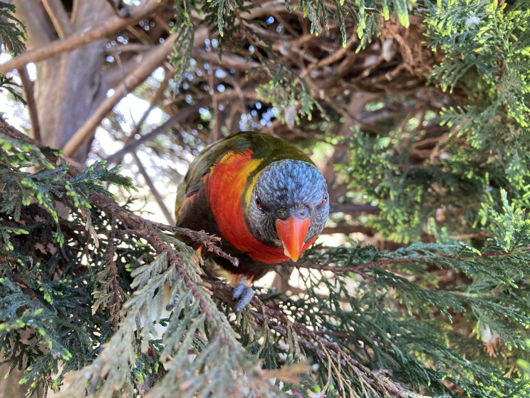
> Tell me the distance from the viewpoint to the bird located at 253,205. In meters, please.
The bird located at 253,205 sits about 0.212 meters away.
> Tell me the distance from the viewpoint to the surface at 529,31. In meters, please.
The surface at 529,31 sits about 0.215 meters away.
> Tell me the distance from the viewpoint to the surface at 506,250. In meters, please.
The surface at 506,250 sits about 0.191 meters away.
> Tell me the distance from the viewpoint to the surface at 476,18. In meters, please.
The surface at 476,18 sits about 0.212 meters away.
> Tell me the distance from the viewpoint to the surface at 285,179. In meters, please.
The surface at 285,179 sits about 0.201 meters away.
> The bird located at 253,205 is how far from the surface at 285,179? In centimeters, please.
2.3 centimeters
